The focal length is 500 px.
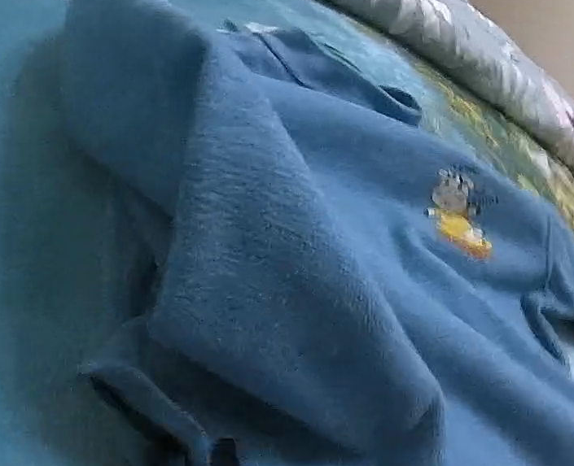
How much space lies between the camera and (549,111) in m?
0.743

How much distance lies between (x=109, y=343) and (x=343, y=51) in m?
0.384

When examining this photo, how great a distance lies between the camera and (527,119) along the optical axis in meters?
0.716

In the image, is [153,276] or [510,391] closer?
[153,276]

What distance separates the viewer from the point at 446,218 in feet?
0.906

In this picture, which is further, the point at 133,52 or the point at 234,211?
the point at 133,52

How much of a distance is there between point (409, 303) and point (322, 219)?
0.086 m

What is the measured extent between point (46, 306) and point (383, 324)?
9.5 cm

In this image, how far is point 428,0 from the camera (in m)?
0.580

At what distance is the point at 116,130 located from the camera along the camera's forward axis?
16.4cm

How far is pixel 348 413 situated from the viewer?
135mm

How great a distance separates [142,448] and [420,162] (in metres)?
0.214

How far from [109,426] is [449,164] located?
0.232 metres

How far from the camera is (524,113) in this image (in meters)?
0.710

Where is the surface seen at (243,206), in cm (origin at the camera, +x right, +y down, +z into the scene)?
(-1.1, -0.7, 12.6)

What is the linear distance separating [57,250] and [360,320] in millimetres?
93

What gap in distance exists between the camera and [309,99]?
0.829 feet

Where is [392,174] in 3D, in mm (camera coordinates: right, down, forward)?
(58, -32, 266)

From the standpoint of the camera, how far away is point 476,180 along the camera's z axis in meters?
0.283

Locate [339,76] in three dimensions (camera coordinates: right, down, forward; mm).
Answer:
(35, -98, 304)

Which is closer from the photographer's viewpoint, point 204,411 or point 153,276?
point 204,411

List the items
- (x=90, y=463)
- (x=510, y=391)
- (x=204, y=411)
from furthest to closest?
(x=510, y=391)
(x=204, y=411)
(x=90, y=463)

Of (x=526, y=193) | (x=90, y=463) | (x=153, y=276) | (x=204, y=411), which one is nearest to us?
(x=90, y=463)
